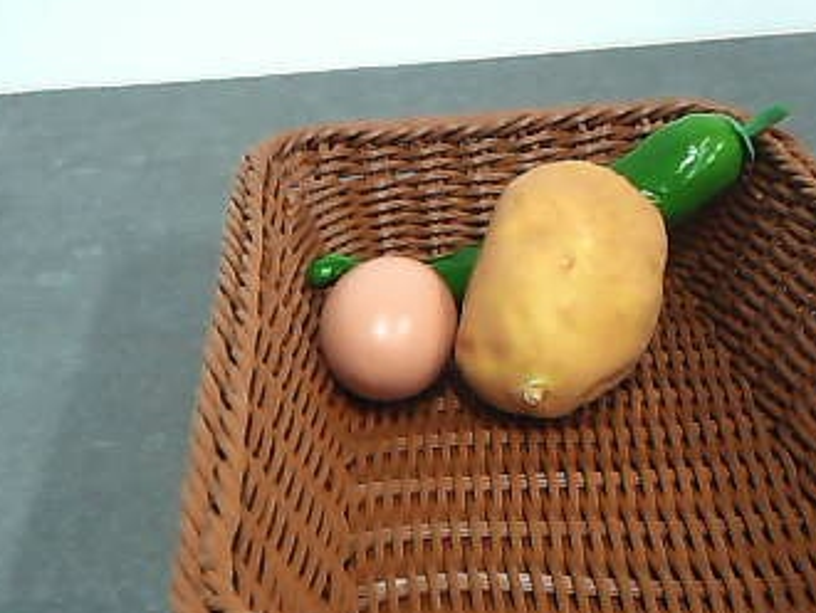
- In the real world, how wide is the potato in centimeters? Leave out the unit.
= 5.4
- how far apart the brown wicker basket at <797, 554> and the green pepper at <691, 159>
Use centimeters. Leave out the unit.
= 15.5
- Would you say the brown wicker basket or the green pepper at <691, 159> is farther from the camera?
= green pepper
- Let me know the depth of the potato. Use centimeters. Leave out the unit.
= 31.1
